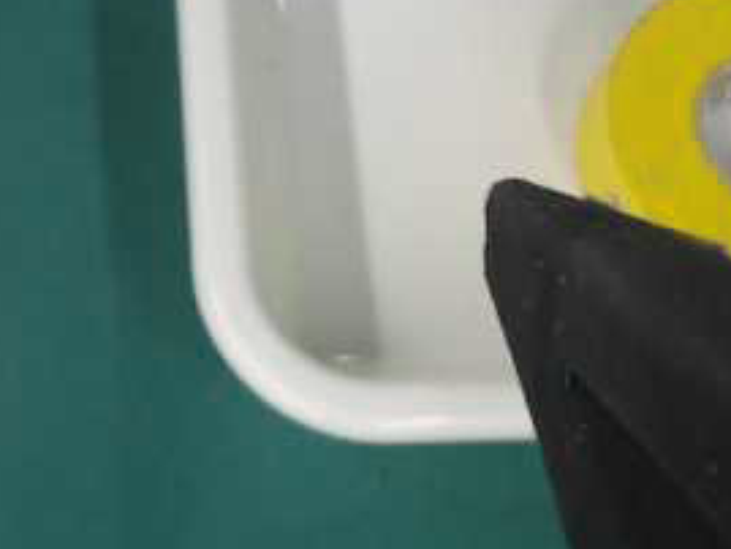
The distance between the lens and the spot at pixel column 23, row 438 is 32.2 cm.
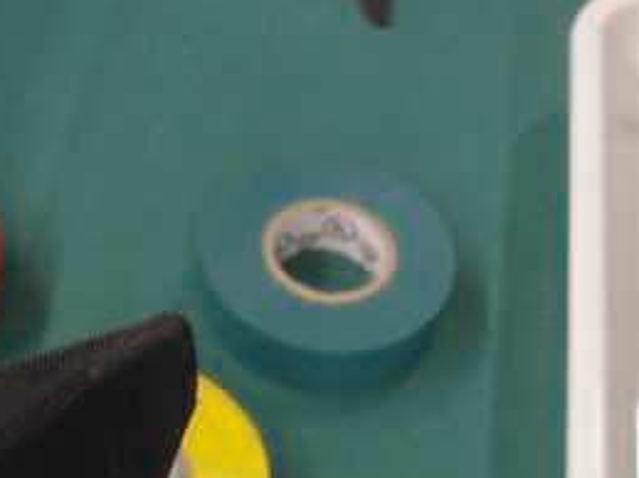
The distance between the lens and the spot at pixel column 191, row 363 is 15.8 cm.
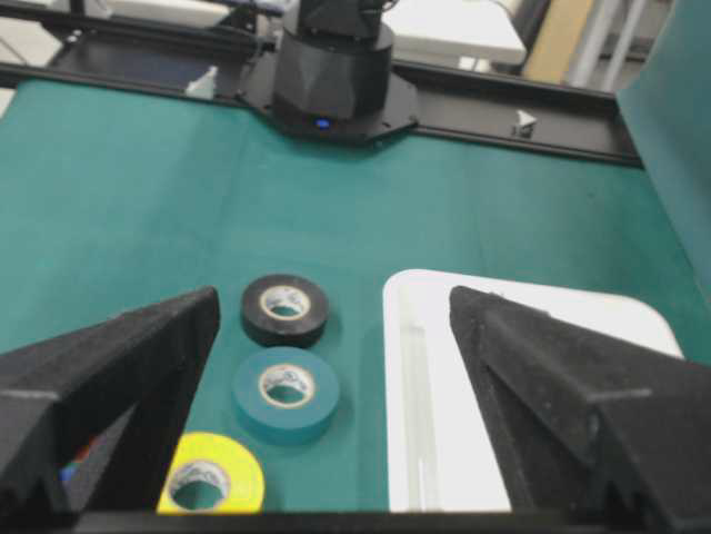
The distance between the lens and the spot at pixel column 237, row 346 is 51.3 cm.
